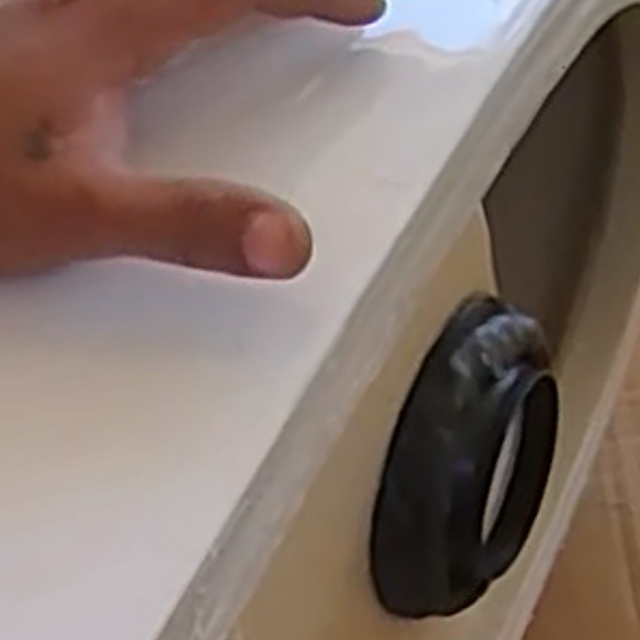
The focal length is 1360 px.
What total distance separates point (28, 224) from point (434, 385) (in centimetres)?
14.3

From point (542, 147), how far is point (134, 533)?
300 millimetres

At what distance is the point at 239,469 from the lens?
1.071 ft

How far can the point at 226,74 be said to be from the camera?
421 mm

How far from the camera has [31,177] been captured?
34.8 centimetres

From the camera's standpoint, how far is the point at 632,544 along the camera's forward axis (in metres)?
0.618

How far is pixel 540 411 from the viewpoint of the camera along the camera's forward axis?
49.5 cm

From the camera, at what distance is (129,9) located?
1.206 feet

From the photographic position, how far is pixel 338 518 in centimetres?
42.9

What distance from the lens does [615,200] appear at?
59.5 centimetres

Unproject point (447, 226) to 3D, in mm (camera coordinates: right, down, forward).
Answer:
(38, -28, 399)

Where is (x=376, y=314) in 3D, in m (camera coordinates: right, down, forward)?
(0.015, -0.001, 0.363)

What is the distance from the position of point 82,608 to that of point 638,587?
35.4cm

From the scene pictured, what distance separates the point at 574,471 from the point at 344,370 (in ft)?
0.889

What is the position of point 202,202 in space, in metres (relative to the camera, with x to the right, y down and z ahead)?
(-0.028, -0.029, 0.339)

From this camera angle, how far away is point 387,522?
0.441 metres

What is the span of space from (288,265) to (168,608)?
8.8cm
